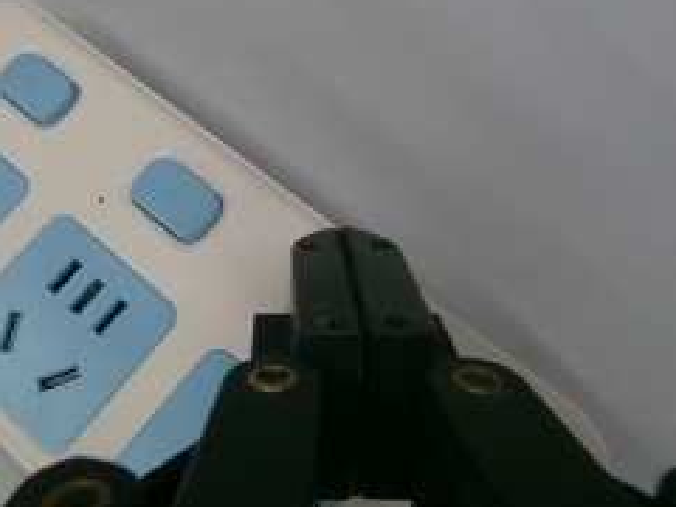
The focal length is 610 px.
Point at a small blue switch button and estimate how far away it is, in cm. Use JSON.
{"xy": [173, 195], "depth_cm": 11.8}
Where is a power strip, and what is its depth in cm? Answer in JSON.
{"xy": [52, 229], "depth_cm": 11.9}
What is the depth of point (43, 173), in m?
0.123
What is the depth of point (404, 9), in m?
0.161
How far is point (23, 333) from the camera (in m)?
0.113
